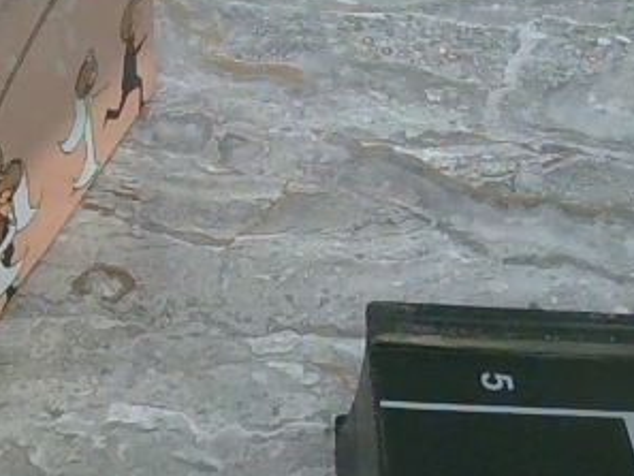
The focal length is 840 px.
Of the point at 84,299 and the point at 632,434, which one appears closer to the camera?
the point at 632,434

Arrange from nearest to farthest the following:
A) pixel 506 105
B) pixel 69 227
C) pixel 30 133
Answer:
pixel 30 133, pixel 69 227, pixel 506 105

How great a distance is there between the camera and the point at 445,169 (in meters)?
0.233

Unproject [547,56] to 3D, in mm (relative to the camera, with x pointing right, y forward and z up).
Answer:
(72, 274, 57)

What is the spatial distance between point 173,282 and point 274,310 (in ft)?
0.081

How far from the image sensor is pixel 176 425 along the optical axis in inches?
6.71

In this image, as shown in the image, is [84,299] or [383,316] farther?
[84,299]

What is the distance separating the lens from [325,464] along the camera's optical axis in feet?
0.555

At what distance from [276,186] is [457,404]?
0.101 m

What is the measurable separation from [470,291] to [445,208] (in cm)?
2.8

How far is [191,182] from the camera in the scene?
0.218m

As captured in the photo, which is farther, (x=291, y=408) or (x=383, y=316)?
(x=291, y=408)

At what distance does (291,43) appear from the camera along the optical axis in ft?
0.863

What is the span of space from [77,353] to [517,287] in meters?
0.106

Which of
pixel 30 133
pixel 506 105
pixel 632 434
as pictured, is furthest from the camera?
pixel 506 105

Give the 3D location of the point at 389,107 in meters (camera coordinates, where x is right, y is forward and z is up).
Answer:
(0.021, 0.248, 0.038)

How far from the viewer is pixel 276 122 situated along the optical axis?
0.779 ft

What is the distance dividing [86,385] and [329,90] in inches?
4.68

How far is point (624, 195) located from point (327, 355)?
0.101m

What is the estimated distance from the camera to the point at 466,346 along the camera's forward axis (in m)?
0.142

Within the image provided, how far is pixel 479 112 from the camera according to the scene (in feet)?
0.825

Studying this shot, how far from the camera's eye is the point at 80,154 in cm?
20.0

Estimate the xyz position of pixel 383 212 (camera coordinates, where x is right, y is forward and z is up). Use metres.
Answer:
(0.017, 0.219, 0.006)
